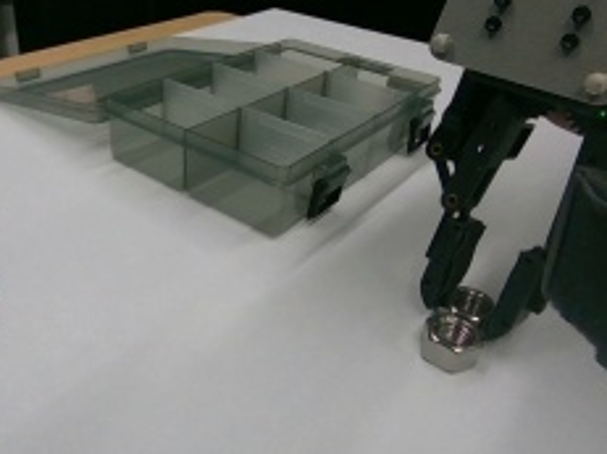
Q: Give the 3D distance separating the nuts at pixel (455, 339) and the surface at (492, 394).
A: approximately 2.3cm
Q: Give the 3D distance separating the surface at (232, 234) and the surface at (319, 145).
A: approximately 6.7cm
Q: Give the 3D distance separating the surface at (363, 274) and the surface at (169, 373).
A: approximately 10.9cm
